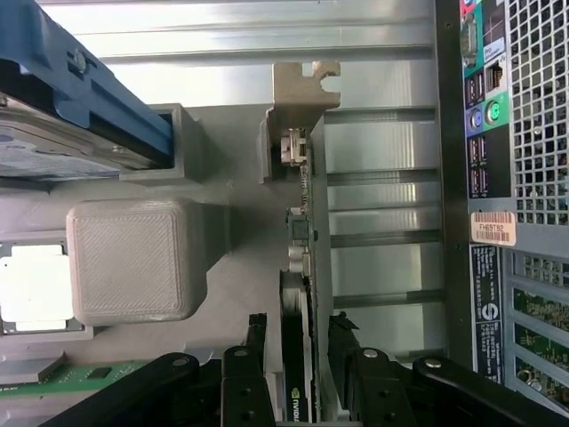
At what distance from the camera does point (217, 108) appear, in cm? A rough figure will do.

22 cm

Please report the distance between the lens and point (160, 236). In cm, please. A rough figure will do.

8 cm

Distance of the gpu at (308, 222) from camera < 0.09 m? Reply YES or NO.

NO

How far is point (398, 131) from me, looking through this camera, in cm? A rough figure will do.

23 cm

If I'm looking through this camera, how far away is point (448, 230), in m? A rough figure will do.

0.21 m

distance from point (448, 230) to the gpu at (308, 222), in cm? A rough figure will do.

11 cm

